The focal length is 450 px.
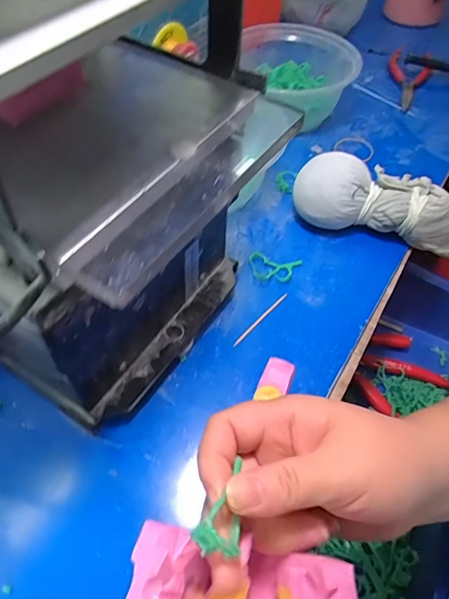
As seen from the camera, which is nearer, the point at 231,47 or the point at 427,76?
the point at 231,47

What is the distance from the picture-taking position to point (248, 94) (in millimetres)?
222

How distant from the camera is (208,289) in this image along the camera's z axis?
0.325 metres

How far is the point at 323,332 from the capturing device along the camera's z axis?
0.324m

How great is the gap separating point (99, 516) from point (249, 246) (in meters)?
0.220

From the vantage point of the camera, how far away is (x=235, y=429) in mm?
205

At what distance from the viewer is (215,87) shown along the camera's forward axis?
22.8 centimetres

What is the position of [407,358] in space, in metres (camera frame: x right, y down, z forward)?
(0.189, 0.061, 0.469)

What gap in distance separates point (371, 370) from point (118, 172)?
35.3 centimetres

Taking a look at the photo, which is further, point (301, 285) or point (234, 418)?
point (301, 285)

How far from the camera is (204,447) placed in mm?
200

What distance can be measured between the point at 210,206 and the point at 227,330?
159mm

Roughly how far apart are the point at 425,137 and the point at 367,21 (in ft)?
0.714

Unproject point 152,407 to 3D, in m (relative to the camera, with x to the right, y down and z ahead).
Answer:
(-0.045, 0.068, 0.285)

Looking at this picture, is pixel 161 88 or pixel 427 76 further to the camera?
pixel 427 76

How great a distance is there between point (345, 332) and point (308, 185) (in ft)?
0.389

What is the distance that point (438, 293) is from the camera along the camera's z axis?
44.6 cm

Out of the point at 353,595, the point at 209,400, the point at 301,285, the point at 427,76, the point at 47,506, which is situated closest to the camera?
the point at 353,595

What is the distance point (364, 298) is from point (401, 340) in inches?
5.97

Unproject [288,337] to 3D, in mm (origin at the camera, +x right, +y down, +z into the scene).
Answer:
(45, 27, 320)

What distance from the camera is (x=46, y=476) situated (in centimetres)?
26.0

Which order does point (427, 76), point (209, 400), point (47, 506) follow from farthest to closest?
point (427, 76)
point (209, 400)
point (47, 506)

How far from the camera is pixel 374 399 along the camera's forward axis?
439mm
